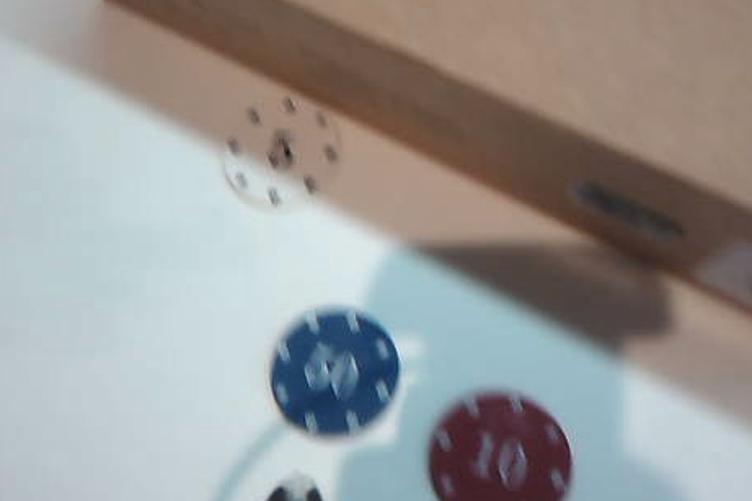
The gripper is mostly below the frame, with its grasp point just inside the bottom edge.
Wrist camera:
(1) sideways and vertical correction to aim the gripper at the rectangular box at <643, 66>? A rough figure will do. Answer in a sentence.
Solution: Go 3 inches to the right and 1 inch up.
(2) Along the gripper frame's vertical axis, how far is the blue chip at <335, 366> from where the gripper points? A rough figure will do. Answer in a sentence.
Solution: The TCP, moving up or down in gripper coordinates to center on the blue chip at <335, 366>, needs to go 3 inches down.
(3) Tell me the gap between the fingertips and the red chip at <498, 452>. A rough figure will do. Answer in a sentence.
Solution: I'd put it at 5 inches.
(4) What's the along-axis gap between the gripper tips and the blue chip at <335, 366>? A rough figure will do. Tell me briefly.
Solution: Roughly 4 inches.
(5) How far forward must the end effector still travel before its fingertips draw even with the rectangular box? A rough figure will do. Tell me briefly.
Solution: Around 4 inches to go.
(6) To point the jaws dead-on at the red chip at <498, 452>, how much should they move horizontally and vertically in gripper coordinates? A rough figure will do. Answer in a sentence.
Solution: To center the red chip at <498, 452> on the tool axis, the gripper moves 2 inches to the right and 3 inches down.
